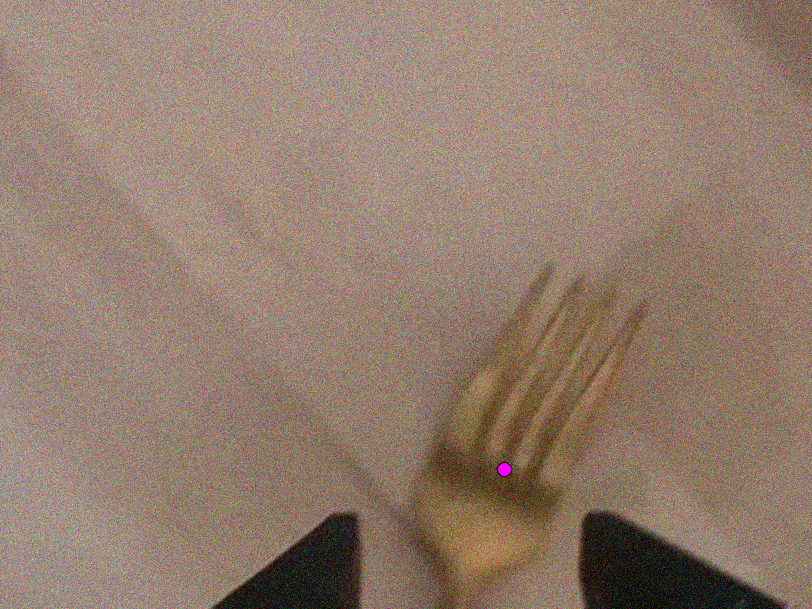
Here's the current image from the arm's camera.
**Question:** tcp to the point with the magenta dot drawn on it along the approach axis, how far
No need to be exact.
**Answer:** roughly 0.04 m

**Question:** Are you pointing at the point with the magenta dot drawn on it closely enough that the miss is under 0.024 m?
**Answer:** yes

